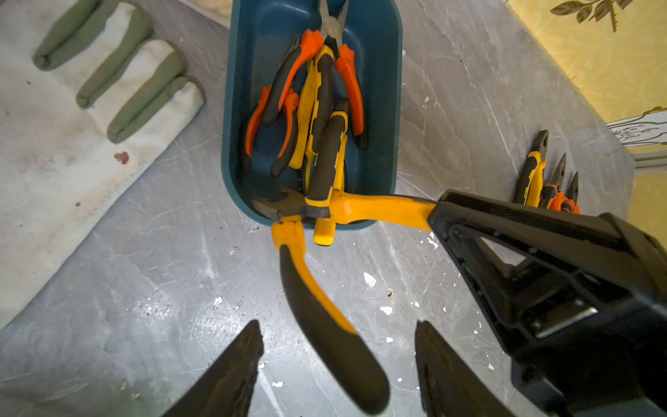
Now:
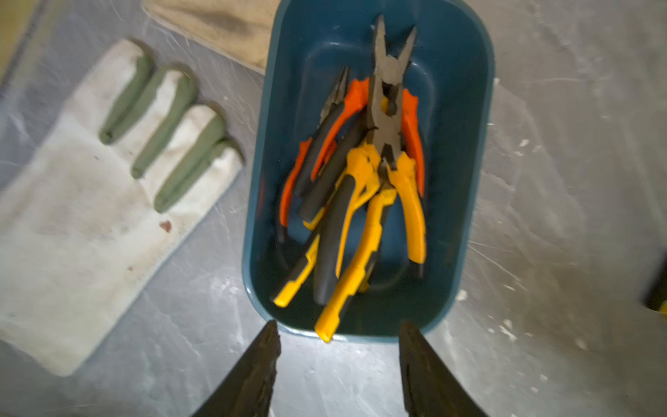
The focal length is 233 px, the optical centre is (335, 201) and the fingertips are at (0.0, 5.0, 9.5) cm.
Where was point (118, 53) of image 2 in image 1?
out of view
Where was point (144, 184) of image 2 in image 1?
[93, 114]
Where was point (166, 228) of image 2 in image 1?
[122, 160]
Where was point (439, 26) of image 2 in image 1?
[366, 3]
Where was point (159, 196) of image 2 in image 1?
[114, 125]
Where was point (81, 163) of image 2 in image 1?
[9, 87]
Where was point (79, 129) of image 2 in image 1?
[6, 51]
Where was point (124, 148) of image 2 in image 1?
[67, 75]
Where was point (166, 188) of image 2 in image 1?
[123, 116]
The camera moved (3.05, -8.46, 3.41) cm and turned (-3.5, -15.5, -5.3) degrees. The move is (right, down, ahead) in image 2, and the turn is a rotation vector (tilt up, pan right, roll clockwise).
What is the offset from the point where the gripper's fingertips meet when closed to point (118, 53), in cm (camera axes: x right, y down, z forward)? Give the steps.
Same point in image 1: out of view, so can't triangulate
Depth by eye ≈ 19.3 cm
Right of the camera ≈ -18.1 cm
Down from the camera ≈ -11.5 cm
Offset = (right, down, depth) - fingertips = (-18.1, -11.5, 19.3) - (0.0, 5.0, 9.5) = (-18.1, -16.5, 9.8) cm
Between the fingers? no
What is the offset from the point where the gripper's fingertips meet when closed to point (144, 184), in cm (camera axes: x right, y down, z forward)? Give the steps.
Same point in image 1: (93, 114)
Lens distortion: small
Corrected for the turn = (93, 114) rotated by (3.5, 15.5, 5.3) degrees = (201, 100)
Parallax in y = 100 - 184 = -84 px
Pixels from centre = 100 - 201 = -101 px
Depth = (focal length * move down - pixels from centre * move ahead) / parallax = (233 * (-8.46) - (-101) * 3.41) / (-84) = (-1971.18 - (-344.41)) / (-84) = -1626.77 / (-84) = 19.4 cm
Right of the camera = (x - centre x) * depth / focal length = (144 - 335) * 19.4 / 233 = -15.9 cm
Down from the camera = (y - centre y) * depth / focal length = (184 - 201) * 19.4 / 233 = -1.4 cm
Offset = (right, down, depth) - fingertips = (-15.9, -1.4, 19.4) - (0.0, 5.0, 9.5) = (-15.9, -6.4, 9.9) cm
Between the fingers? no
